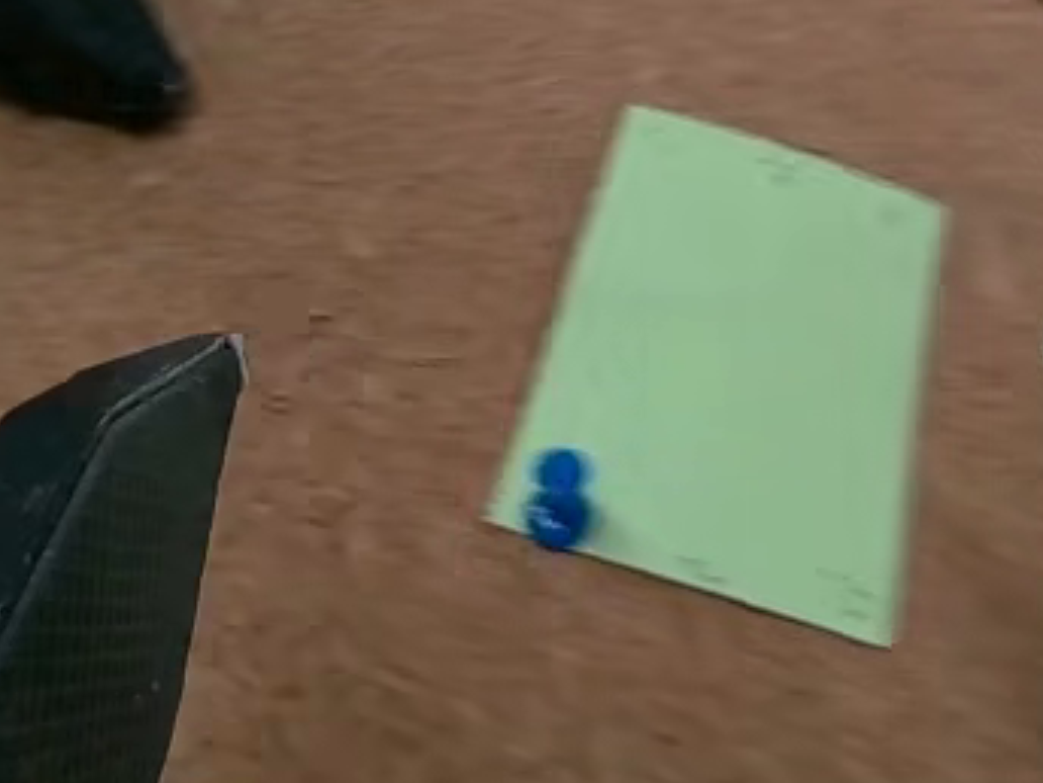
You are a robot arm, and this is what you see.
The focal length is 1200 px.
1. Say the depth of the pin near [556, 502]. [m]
about 0.143 m
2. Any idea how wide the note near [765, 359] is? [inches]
about 2.0 in
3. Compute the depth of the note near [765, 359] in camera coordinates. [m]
about 0.164 m
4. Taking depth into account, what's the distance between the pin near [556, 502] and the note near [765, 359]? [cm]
about 3.9 cm
